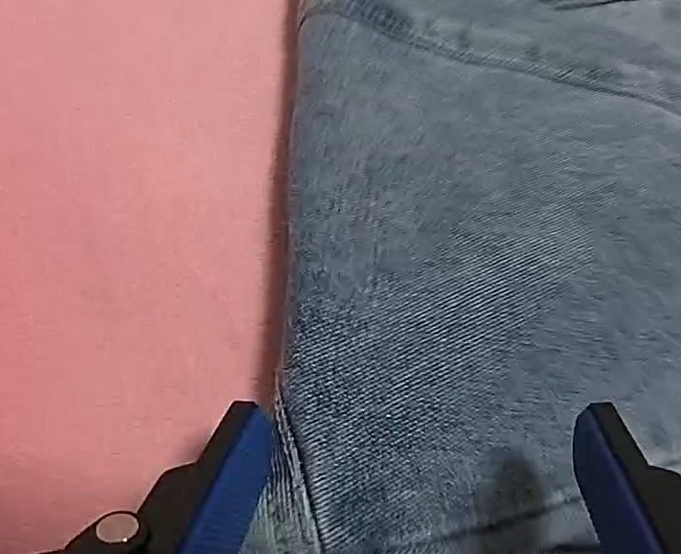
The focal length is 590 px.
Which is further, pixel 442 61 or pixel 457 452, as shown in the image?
pixel 442 61

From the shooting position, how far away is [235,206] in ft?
0.539

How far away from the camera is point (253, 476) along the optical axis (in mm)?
104

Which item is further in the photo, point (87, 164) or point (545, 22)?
point (545, 22)

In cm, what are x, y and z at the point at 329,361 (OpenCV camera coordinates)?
(-0.2, 1.9, 13.1)

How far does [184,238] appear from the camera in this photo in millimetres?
157

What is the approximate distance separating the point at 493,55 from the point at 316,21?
60 millimetres

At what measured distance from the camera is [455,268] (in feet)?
0.481

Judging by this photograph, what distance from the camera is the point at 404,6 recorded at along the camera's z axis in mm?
176

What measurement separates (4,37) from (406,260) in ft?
0.505

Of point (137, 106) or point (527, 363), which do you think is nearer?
point (527, 363)

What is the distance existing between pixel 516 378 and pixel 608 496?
0.054 metres

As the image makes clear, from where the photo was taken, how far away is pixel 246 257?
6.27 inches

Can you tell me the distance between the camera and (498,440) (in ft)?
0.432

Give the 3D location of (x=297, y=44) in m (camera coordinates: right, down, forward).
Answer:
(-0.016, -0.080, 0.193)

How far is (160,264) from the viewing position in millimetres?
152

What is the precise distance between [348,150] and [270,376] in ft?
0.202

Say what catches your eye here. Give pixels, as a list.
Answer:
- blue denim jacket (609, 228)
